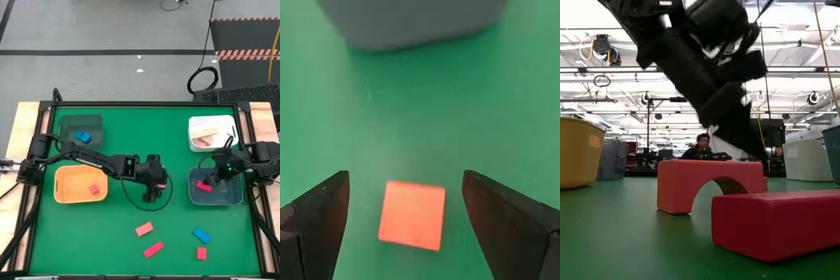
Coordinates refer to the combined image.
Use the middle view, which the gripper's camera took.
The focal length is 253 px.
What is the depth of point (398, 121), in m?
0.16
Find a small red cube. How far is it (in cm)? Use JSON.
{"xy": [412, 215], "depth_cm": 12.1}
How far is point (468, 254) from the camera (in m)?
0.13
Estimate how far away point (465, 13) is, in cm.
15.2
